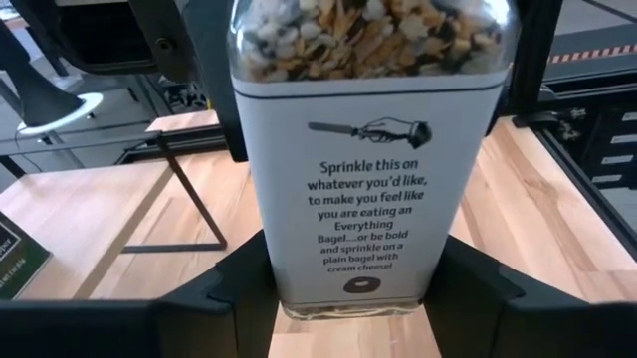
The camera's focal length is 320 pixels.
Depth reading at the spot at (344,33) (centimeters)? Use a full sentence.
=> The camera's distance to the spot at (344,33) comes out to 4.5 cm.
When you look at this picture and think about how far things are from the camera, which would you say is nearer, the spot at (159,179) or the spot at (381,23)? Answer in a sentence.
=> Between the spot at (159,179) and the spot at (381,23), the lens is nearest to the spot at (381,23).
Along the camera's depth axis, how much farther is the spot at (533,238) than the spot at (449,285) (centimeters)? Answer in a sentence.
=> Depth-wise, the spot at (533,238) exceeds the spot at (449,285) by 27.6 cm.
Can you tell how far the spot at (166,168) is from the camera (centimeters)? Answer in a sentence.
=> The spot at (166,168) appears at a camera distance of 32.6 cm.
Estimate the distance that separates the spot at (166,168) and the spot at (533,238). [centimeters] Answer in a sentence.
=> The spot at (166,168) and the spot at (533,238) are 40.0 cm apart.
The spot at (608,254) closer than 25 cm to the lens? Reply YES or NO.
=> NO
